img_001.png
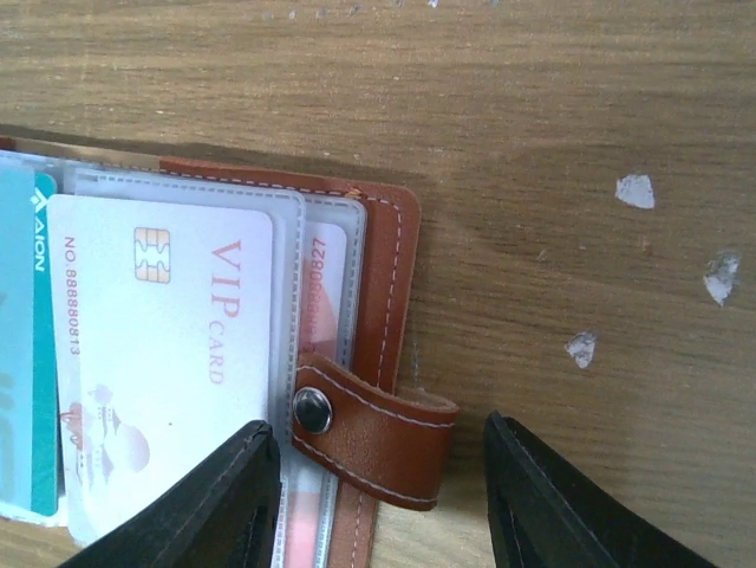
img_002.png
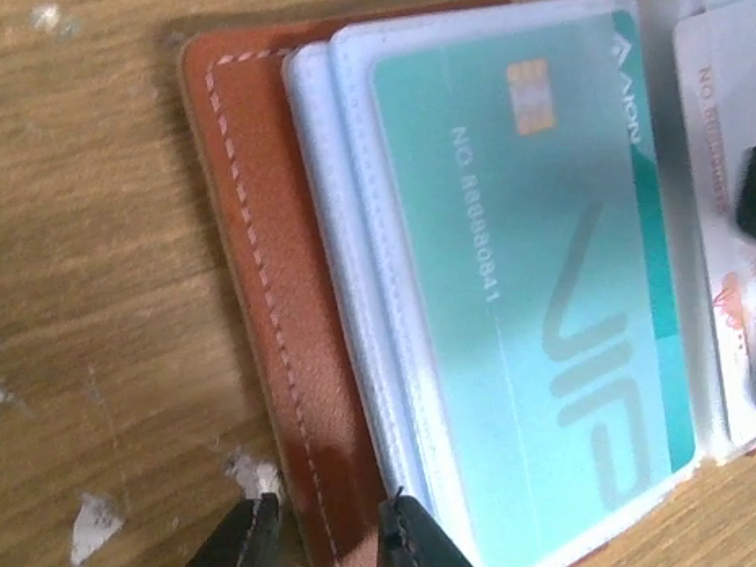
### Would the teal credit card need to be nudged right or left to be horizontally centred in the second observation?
left

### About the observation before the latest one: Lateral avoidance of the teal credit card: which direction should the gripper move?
right

